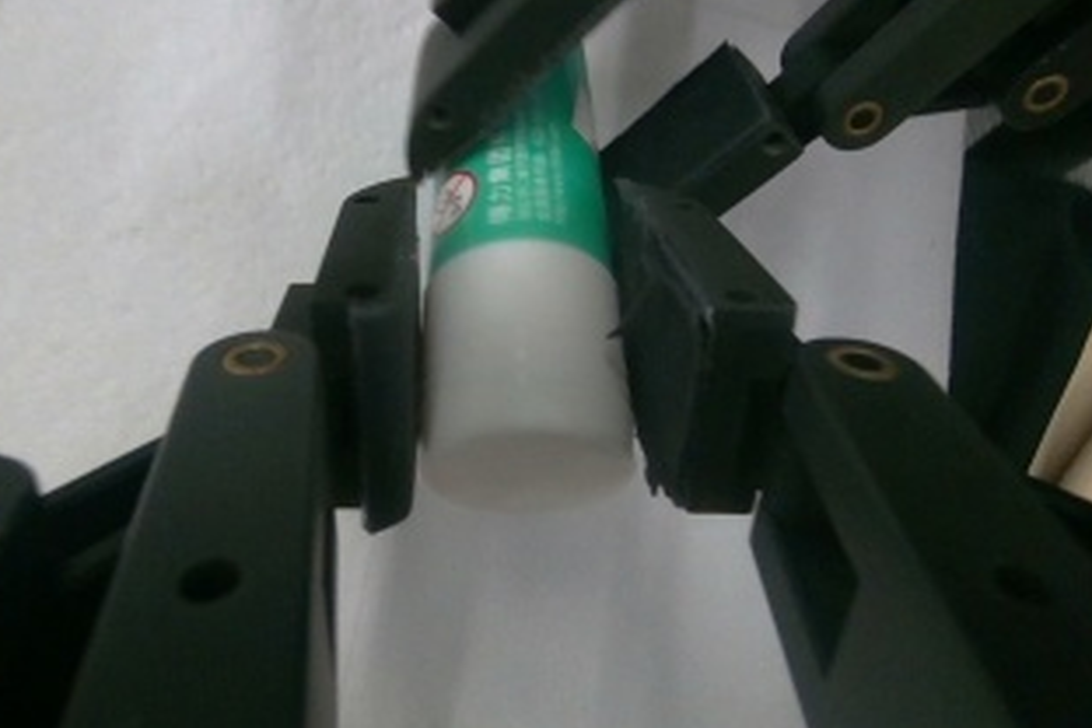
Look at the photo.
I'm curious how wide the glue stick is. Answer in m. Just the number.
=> 0.023
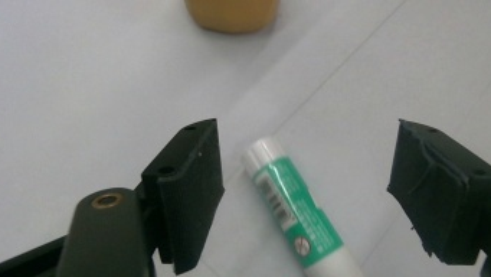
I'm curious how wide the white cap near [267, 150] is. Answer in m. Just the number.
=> 0.013
